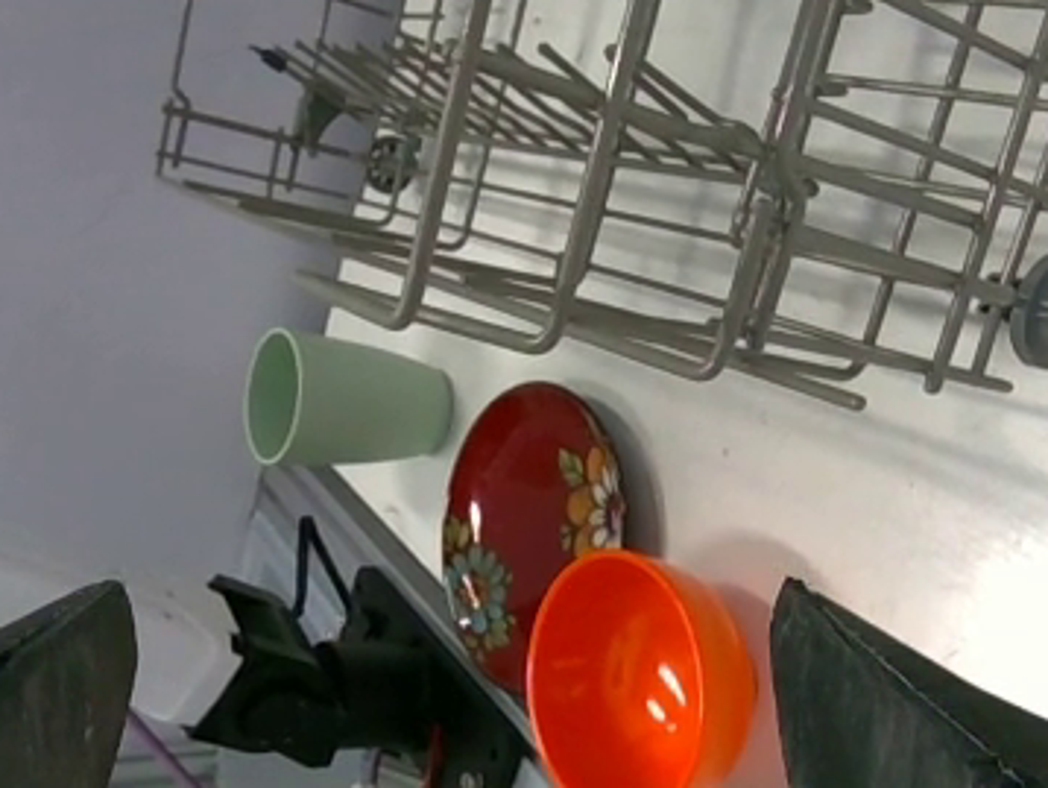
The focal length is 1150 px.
Gust hitting the pale green cup on its centre-facing side: would it move right or left in the photo?
(A) left (B) right
A
Which side of the pale green cup would you tap to send it toward the middle of the picture, right or left?
(A) left (B) right
A
